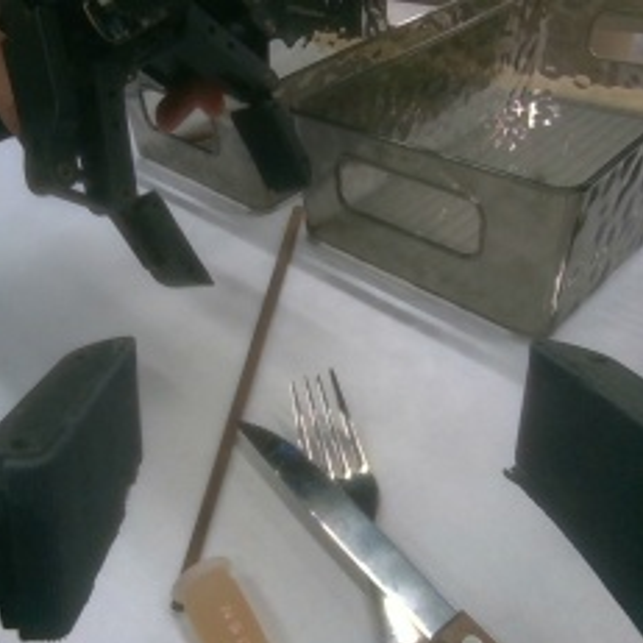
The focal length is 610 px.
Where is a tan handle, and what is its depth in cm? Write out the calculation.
Pixel: (207, 591)
Edges: (197, 634), (249, 607)
Size in pixels = √((249 - 197)² + (634 - 607)²) = 59 px
True size ≈ 1.7 cm
Depth = focal length · true size / size in pixels = 610 · 1.7 / 59 = 17.6 cm
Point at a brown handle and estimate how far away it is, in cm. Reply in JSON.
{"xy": [457, 636], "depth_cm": 17.3}
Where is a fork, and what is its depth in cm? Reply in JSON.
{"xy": [327, 430], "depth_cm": 24.7}
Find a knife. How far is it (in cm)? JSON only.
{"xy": [343, 527], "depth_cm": 20.9}
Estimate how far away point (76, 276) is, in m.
0.35
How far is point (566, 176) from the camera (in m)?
0.37
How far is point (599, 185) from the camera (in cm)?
22.8
